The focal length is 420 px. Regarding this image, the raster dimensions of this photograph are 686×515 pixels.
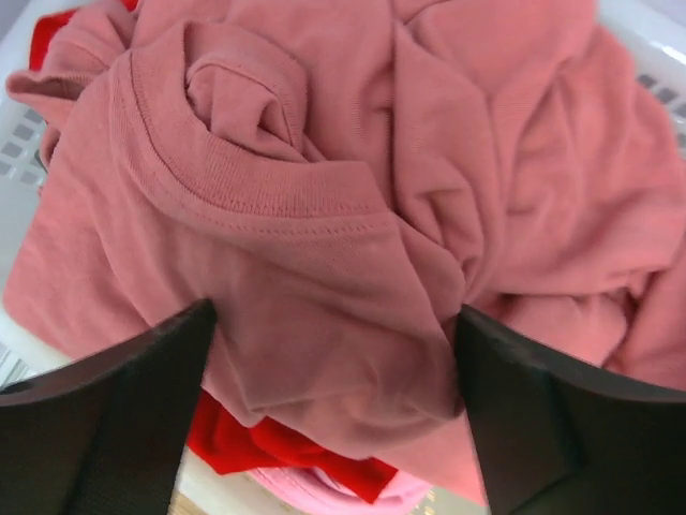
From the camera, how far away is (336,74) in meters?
0.138

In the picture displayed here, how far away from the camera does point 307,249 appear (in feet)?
0.381

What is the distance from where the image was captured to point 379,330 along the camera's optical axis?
0.410 ft

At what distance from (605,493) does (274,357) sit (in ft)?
0.291

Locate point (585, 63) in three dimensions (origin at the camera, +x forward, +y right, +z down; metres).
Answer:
(0.156, 0.091, -0.073)

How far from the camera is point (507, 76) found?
141 millimetres

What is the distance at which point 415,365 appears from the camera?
12.5cm

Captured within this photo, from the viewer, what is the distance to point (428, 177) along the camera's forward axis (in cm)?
13.2

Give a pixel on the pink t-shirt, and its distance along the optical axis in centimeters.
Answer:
[323,215], 11.5 centimeters

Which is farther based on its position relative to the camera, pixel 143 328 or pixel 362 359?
pixel 143 328

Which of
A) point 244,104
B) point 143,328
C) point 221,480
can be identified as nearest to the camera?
point 244,104

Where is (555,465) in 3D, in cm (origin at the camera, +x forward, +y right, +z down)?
(7.9, 4.0, 3.9)

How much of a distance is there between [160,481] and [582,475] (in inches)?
3.69

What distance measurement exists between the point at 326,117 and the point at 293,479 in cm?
14.7

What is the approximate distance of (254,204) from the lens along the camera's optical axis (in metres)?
0.117

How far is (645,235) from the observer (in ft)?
0.539

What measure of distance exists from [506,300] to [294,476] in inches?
4.53

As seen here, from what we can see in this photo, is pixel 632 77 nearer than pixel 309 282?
No
